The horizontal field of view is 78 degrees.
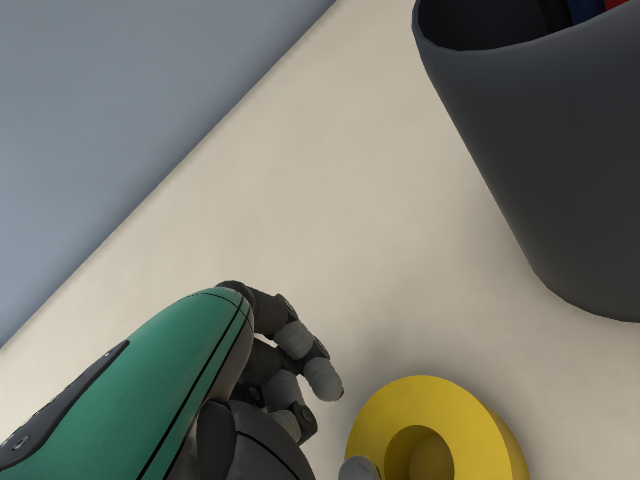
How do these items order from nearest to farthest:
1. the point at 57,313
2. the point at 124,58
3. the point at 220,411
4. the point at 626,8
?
the point at 626,8 → the point at 220,411 → the point at 124,58 → the point at 57,313

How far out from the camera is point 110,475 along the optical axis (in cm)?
6.7

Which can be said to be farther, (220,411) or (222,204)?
(222,204)

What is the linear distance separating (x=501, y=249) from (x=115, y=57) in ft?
1.709

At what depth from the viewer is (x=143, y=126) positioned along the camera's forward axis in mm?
564

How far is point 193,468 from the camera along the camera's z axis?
0.261 ft

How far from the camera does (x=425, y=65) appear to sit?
0.109 m

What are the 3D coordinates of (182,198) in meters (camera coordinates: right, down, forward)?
(-0.181, -0.055, 0.526)

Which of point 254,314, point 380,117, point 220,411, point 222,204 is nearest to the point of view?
point 220,411

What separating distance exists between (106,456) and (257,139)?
43.1cm

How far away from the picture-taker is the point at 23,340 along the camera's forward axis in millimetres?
650

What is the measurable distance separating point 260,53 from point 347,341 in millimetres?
460

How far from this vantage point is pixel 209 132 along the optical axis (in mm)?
595

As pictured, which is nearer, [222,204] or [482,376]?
[482,376]

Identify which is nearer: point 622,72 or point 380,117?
point 622,72

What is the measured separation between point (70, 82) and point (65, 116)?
0.153 ft

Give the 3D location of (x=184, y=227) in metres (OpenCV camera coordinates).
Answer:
(-0.161, -0.015, 0.473)

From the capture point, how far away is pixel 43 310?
0.666 meters

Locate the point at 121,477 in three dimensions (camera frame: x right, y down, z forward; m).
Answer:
(-0.034, 0.041, 0.068)

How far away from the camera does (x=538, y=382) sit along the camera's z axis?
0.164 m

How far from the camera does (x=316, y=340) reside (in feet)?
0.626

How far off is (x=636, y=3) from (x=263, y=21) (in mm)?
542

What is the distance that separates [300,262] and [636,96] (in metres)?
0.240
